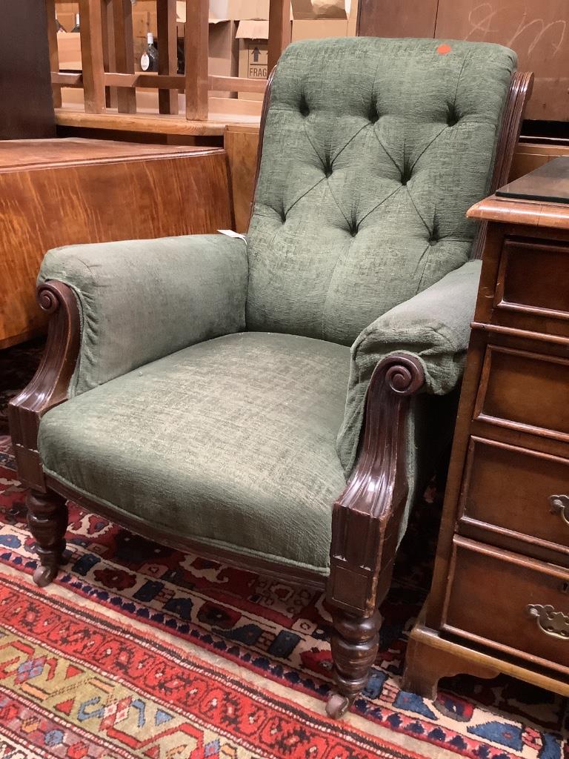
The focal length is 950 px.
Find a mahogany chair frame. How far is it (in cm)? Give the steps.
Location: (350, 509)
Edges: (22, 477), (404, 468)
Apparent size = √((404 - 22)² + (477 - 468)²) = 382 px
Real size ≈ 61.0 cm
Distance from the camera = focal length × real size / apparent size = 950 × 61.0 / 382 = 151.7 cm
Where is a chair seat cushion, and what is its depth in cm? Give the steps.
Location: (216, 444)
Edges: (38, 442), (335, 446)
Apparent size = √((335 - 38)² + (446 - 442)²) = 297 px
Real size ≈ 48.9 cm
Distance from the camera = focal length × real size / apparent size = 950 × 48.9 / 297 = 156.4 cm
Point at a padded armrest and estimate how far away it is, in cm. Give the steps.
Location: (149, 298)
Edges: (81, 316), (247, 271)
Apparent size = √((247 - 81)² + (316 - 271)²) = 172 px
Real size ≈ 32.4 cm
Distance from the camera = focal length × real size / apparent size = 950 × 32.4 / 172 = 179.0 cm
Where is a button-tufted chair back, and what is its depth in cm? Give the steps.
Location: (370, 176)
Edges: (283, 330), (444, 41)
Apparent size = √((444 - 283)² + (330 - 41)²) = 331 px
Real size ≈ 66.1 cm
Distance from the camera = focal length × real size / apparent size = 950 × 66.1 / 331 = 189.7 cm
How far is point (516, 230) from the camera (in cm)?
135.8
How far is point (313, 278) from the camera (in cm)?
192.3
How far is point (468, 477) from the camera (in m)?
1.483
